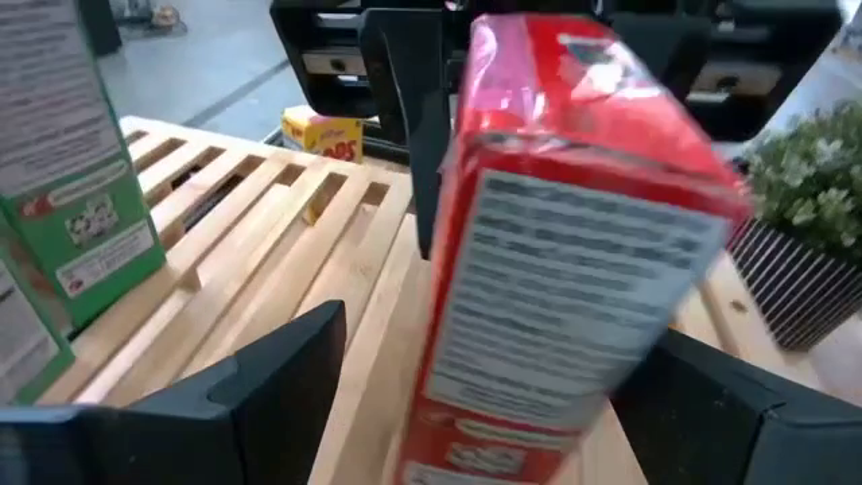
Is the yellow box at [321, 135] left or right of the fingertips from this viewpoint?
left
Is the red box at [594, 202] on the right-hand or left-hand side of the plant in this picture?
left
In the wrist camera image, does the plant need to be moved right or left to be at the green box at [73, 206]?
left
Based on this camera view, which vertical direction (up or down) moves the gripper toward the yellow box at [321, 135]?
up
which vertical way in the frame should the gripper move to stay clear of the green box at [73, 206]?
down
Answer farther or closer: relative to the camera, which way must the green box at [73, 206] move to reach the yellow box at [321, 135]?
farther
